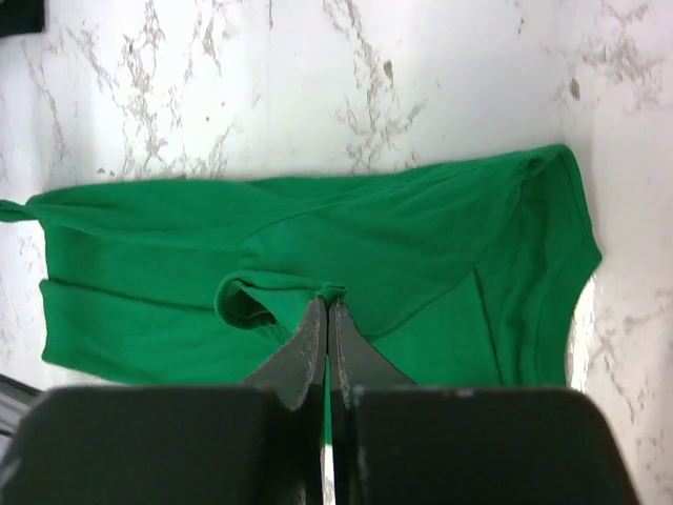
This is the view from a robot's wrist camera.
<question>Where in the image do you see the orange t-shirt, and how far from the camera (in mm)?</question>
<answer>no orange t-shirt in view</answer>
<question>Does the photo show a green t-shirt? Return a boolean.</question>
<answer>true</answer>
<question>Please report the distance between the lens and the surface at (x=268, y=76). Report lengths in mm.</question>
<answer>362</answer>
